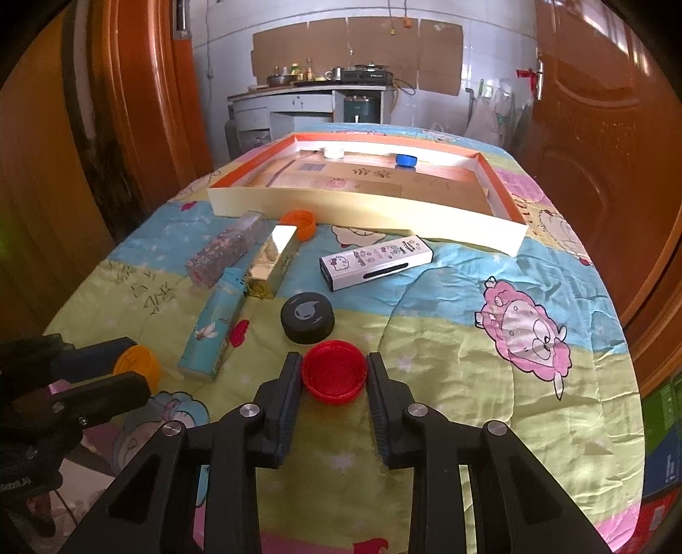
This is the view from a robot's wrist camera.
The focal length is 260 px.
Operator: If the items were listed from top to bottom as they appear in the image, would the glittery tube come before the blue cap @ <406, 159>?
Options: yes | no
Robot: no
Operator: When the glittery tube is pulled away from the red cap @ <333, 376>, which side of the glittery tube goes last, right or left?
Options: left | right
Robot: right
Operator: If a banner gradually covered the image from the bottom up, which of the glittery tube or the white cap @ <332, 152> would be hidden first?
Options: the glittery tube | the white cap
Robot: the glittery tube
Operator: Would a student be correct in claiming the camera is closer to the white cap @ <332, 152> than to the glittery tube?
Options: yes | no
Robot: no
